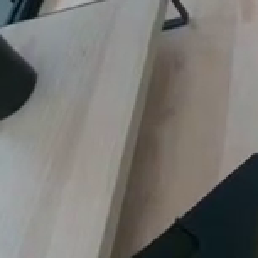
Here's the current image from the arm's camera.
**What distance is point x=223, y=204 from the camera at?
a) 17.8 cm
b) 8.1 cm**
b)

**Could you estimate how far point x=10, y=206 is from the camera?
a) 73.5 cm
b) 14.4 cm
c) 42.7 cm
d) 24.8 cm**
c)

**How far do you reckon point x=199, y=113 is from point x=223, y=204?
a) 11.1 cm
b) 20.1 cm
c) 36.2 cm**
c)

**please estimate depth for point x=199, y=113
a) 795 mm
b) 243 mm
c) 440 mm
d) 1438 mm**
c)

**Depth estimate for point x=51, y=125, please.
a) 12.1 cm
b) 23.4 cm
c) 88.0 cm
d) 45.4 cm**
d)

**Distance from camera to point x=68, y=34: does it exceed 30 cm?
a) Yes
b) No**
a)

